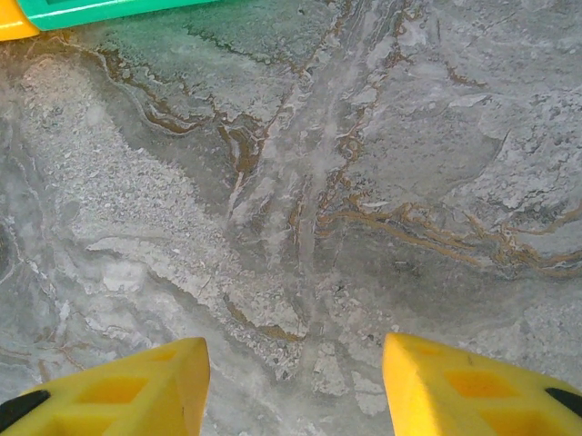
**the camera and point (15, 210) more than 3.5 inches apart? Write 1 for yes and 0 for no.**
1

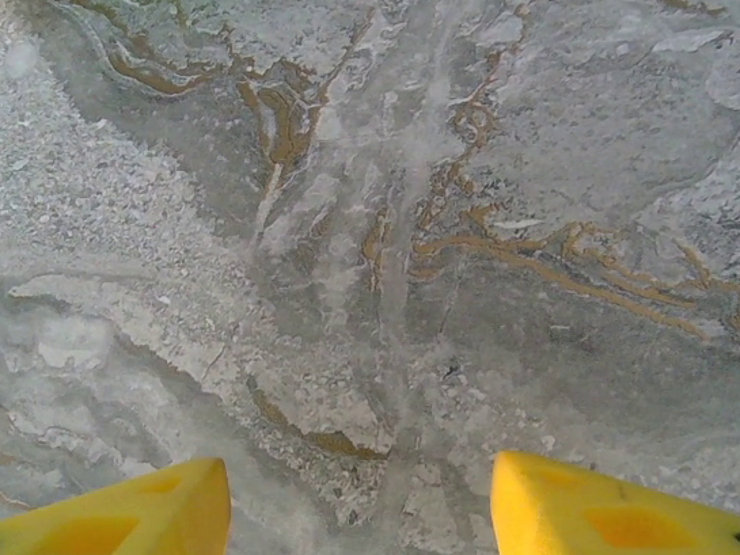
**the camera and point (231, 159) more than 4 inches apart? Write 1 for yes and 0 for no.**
1

